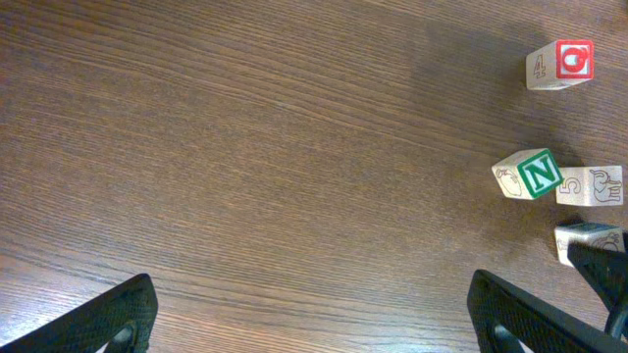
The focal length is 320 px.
What's the distance from my viewpoint to the cube near <526, 173>, in cm? Digits only.
Answer: 23.7
left shift needed to align gripper with the cube near <526, 173>? (Y/N)
Answer: N
